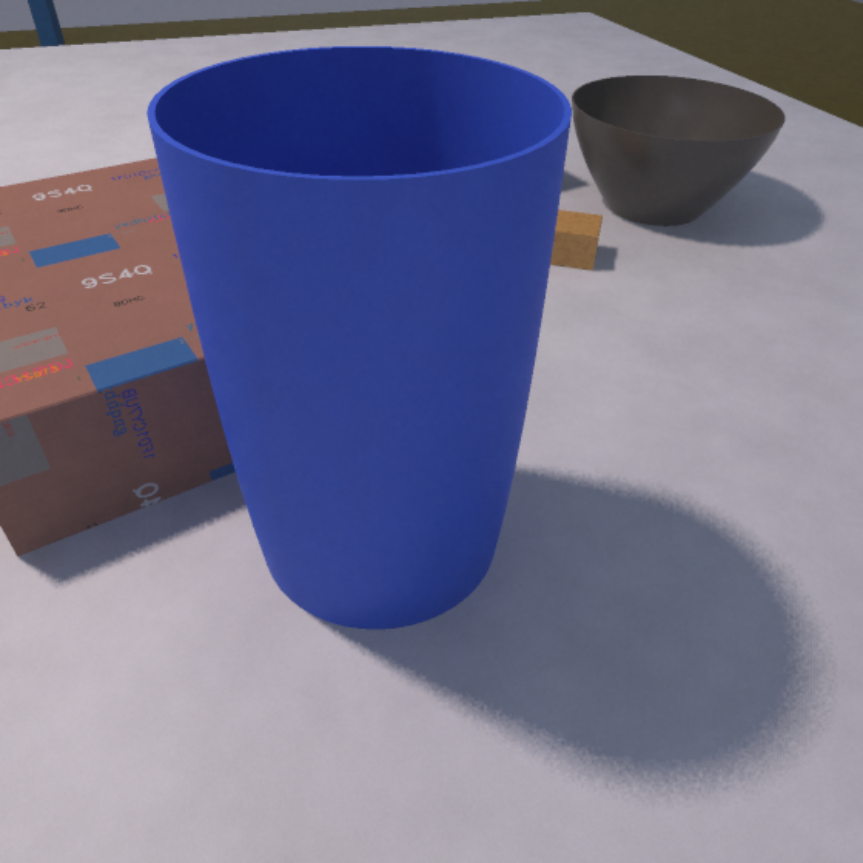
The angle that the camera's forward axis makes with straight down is 49°.
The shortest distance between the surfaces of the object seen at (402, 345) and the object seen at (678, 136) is 30 centimeters.
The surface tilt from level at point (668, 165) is 70°.
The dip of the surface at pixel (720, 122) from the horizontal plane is 67°.
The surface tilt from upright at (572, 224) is 89°.
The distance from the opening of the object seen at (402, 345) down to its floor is 20 centimeters.
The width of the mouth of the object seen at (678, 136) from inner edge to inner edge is 16 centimeters.
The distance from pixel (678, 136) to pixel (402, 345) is 57 centimeters.
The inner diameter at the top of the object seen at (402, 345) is 12 centimeters.
